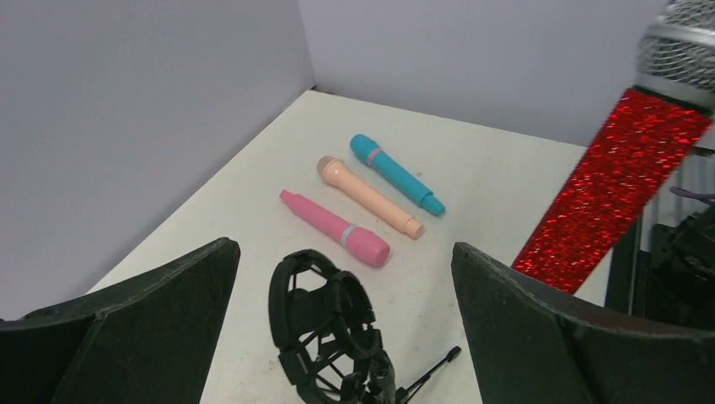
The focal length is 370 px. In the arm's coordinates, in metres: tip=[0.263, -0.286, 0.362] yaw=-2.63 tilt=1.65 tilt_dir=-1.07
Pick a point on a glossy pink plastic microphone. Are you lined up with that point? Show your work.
Glossy pink plastic microphone: pixel (361, 241)
Where the gripper would land if it went straight down: (363, 343)
Gap right in the picture ≈ -0.022 m
Gap up in the picture ≈ 0.244 m
Picture right, in the arm's axes = (cos(yaw), sin(yaw)) = (cos(-2.63), sin(-2.63)) = (-0.872, -0.490)
Picture up, in the arm's axes = (-sin(yaw), cos(yaw)) = (0.490, -0.872)
Move = gap right × picture right + gap up × picture up = -0.022 × (-0.872, -0.490) + 0.244 × (0.490, -0.872) = (0.139, -0.202) m
Target = tip + move = (0.263, -0.286) + (0.139, -0.202) = (0.402, -0.488) m
Distance to move = √(0.139² + (-0.202)²) = 0.245 m
Lined up (within 0.02 m)? 0.245 ≥ 0.02, so no
